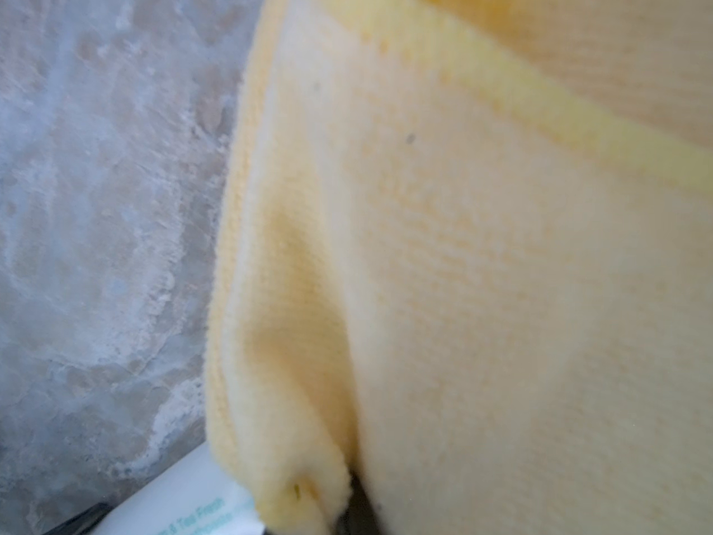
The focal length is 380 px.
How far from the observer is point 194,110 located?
9.2 cm

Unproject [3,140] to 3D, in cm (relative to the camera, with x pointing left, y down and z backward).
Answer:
(10.9, -3.7, -11.0)

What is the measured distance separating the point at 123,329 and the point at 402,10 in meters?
0.116

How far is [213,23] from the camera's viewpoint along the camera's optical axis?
86 millimetres

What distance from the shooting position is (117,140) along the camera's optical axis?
0.100m

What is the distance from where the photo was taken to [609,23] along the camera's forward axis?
64mm

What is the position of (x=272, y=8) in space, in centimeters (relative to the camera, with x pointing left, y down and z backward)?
(1.8, -5.1, -7.9)

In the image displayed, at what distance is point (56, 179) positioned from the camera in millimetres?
109

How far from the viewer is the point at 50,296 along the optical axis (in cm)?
12.3

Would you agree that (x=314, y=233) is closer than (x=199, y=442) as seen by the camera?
Yes

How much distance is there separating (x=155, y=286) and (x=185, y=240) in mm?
19

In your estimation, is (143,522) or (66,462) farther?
(66,462)

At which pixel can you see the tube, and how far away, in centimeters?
(173, 530), 10.8 centimeters

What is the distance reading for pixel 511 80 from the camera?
0.064 meters

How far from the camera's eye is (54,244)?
0.116 m

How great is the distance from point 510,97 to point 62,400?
17.3 cm

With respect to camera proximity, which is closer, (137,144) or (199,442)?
(137,144)

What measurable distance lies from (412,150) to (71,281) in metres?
0.119
